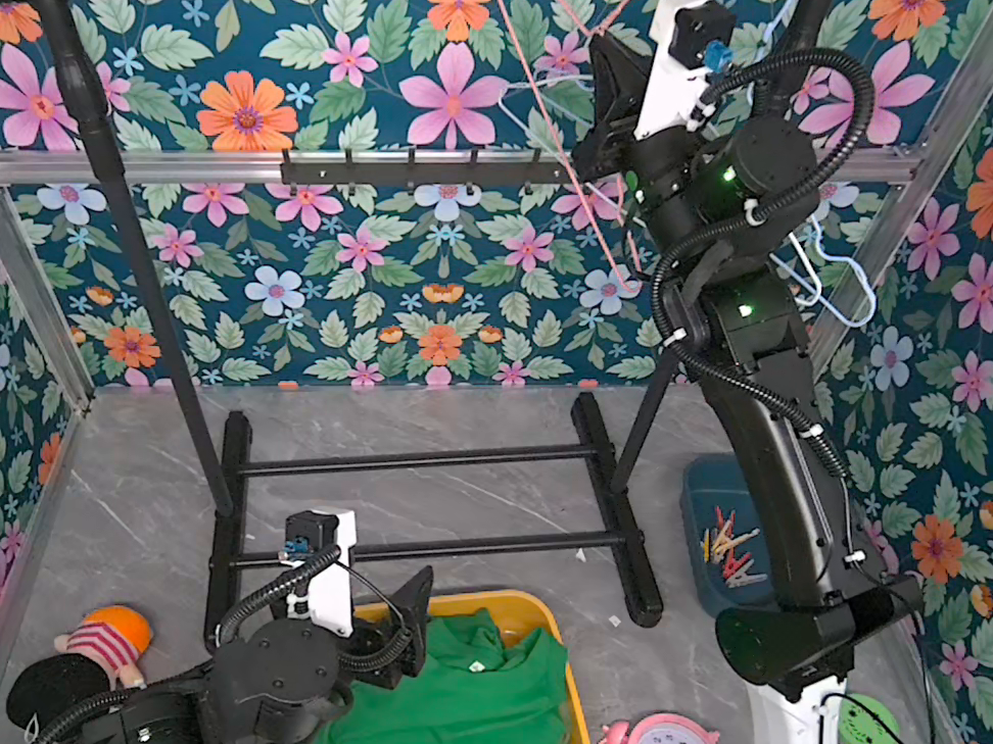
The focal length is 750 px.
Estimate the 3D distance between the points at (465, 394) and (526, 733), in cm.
61.0
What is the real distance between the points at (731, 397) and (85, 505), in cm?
91.0
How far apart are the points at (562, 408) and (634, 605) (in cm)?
36.8
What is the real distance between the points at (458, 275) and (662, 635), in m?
0.575
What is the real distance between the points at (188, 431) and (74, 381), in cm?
43.7
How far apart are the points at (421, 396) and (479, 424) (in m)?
0.111
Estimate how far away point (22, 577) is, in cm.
106.8
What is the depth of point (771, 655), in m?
0.557
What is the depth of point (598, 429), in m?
1.150
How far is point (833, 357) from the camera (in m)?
1.177
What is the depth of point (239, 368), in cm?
123.5
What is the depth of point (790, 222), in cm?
48.4
